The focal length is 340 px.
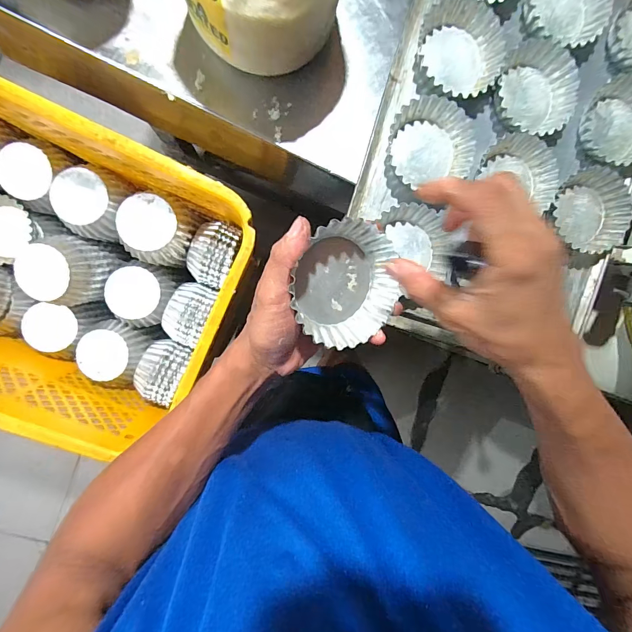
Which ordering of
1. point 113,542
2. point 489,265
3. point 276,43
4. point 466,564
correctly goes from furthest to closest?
1. point 276,43
2. point 113,542
3. point 466,564
4. point 489,265

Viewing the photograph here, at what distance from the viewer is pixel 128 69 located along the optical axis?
390 mm

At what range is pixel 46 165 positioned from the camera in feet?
1.615

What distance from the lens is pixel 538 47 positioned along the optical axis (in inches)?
15.12

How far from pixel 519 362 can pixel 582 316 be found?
0.299 meters

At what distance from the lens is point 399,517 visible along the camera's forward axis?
0.264m

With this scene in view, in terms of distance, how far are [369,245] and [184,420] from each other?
0.214m

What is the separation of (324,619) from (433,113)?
17.96 inches

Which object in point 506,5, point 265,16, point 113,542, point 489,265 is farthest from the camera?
point 506,5

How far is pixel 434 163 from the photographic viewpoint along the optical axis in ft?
1.329

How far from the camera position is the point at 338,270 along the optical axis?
0.292 m

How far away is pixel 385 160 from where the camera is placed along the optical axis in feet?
1.264

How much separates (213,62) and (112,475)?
17.54 inches

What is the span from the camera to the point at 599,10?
0.392m

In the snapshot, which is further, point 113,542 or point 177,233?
point 177,233

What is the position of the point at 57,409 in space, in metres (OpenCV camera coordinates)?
(-0.328, 0.119, 0.430)

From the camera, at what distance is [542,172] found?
403mm

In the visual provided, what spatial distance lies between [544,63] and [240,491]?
563mm

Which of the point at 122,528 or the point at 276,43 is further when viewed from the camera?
the point at 276,43

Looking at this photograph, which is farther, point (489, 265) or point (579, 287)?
point (579, 287)

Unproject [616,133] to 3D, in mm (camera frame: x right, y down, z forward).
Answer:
(378, -230, 422)

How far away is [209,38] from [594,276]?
53.8 cm

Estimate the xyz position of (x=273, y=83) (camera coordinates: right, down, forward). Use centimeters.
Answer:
(-5.1, -28.0, 40.7)
